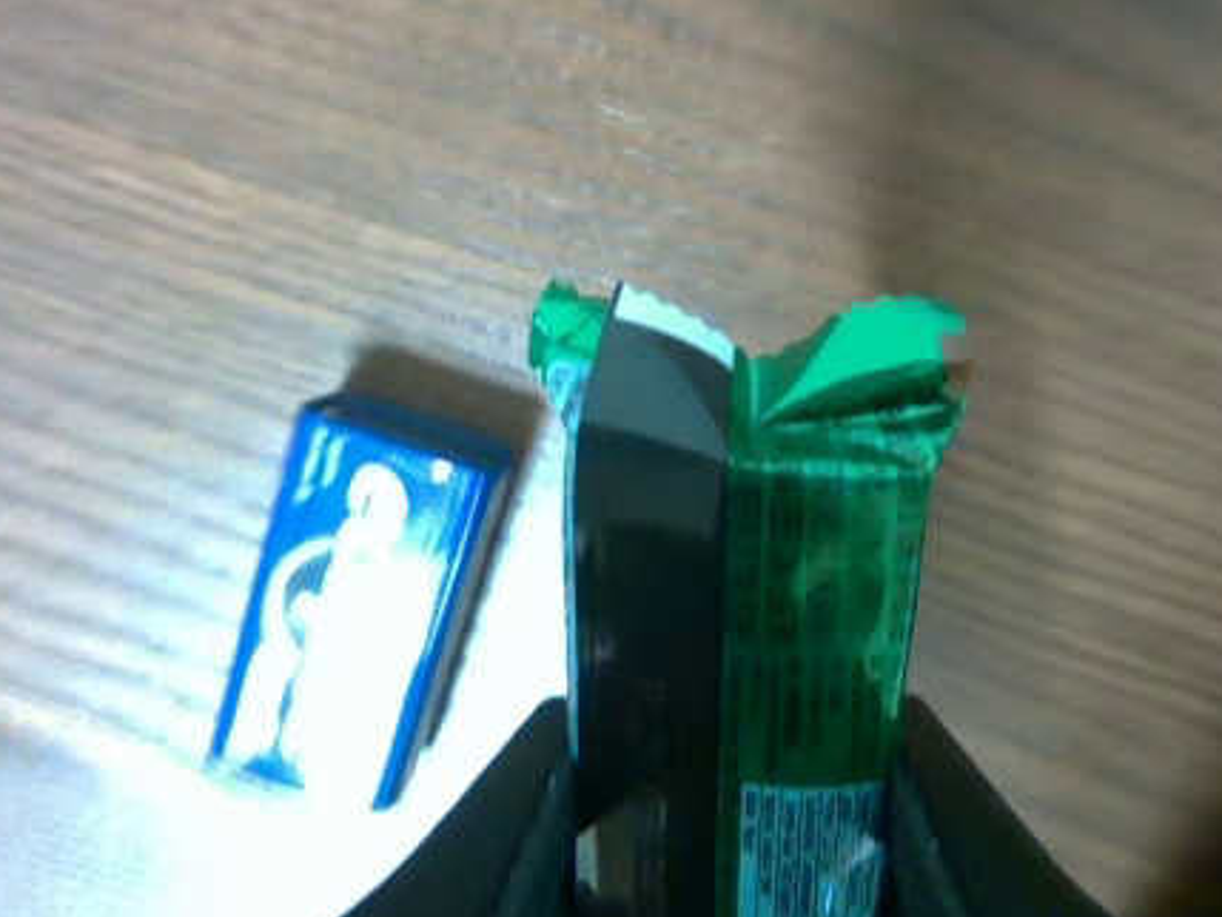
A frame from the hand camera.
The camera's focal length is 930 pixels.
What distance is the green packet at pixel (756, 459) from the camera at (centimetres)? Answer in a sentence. The depth is 7.4 centimeters.
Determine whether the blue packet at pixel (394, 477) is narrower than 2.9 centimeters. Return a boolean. false
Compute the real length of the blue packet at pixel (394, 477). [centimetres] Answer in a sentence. It comes to about 7.8 centimeters.
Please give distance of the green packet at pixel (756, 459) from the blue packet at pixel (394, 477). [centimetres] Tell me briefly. 11.5 centimeters or so.
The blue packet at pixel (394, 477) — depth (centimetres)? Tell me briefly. Around 17.0 centimeters.
